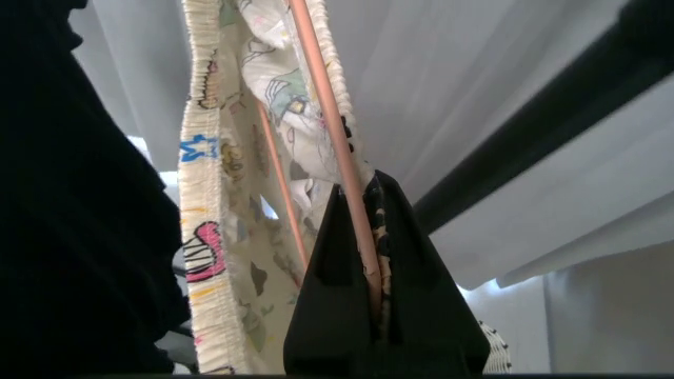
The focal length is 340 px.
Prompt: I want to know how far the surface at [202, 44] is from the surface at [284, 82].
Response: Around 4.4 cm, point to point.

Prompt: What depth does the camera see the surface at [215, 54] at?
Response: Close to 16.4 cm.

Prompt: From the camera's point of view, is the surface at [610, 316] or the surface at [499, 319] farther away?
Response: The farther one is the surface at [499, 319].

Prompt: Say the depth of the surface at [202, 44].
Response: Somewhere near 16.1 cm.

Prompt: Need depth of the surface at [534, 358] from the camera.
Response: I'd say 114.8 cm.

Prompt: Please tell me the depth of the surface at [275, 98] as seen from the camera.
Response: 16.5 cm or so.

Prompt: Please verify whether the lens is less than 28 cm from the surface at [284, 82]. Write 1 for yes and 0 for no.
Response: 1

